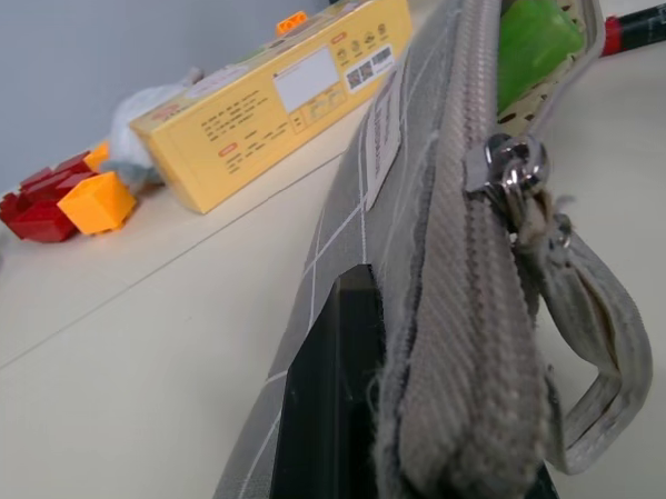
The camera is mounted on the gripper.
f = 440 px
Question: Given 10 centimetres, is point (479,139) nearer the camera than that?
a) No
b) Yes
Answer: b

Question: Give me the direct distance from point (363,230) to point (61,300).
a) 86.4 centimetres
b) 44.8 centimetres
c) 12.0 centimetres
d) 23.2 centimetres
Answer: d

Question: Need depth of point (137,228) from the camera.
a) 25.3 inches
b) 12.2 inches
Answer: b

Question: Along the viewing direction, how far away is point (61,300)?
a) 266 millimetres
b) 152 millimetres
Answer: a

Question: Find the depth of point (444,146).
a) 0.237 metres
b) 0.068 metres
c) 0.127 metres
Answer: b

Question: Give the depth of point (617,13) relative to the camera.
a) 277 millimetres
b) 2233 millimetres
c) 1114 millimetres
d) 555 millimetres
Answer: a

